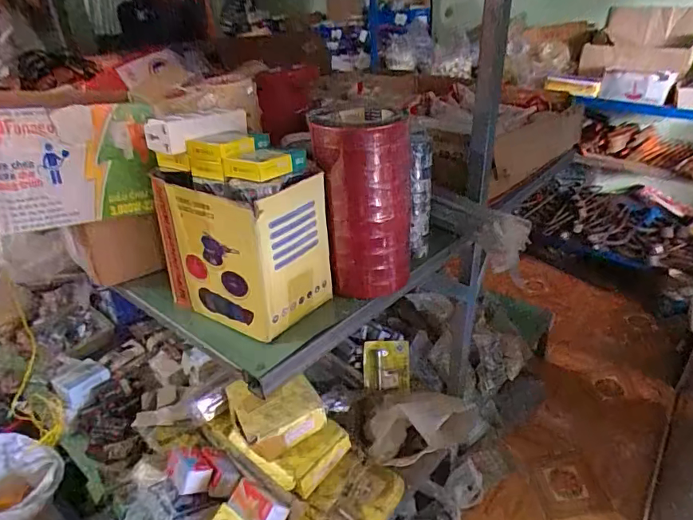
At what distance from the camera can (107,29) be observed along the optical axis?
2.03 m

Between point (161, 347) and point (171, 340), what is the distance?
0.03m

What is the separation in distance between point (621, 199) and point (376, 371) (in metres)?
1.36

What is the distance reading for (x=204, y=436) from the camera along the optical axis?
3.353 ft

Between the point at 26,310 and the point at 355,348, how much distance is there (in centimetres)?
97.8

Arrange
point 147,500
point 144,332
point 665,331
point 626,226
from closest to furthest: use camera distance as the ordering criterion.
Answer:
point 147,500, point 144,332, point 665,331, point 626,226

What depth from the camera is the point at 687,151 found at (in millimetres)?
1522

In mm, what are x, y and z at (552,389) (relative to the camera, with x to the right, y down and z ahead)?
(626, 394, 1357)

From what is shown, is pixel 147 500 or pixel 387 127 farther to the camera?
pixel 147 500

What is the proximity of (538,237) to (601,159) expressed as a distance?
371 millimetres

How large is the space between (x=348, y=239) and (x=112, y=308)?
1.02 metres

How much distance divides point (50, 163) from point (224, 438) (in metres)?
0.68

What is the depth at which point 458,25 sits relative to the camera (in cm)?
189.1

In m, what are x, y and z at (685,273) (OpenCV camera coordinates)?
(1.147, 0.044, 1.482)

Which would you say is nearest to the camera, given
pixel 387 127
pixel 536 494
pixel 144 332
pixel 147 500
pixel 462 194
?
pixel 387 127

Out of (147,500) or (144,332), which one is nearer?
(147,500)

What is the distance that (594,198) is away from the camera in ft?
5.97

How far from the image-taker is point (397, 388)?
1.08m

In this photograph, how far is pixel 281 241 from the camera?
0.50 metres

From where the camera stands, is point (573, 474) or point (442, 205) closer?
point (442, 205)

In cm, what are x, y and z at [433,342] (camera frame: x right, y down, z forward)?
(22.6, 21.3, 117.2)

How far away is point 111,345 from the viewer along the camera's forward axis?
132.6 cm

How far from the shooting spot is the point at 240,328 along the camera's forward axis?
55.5cm
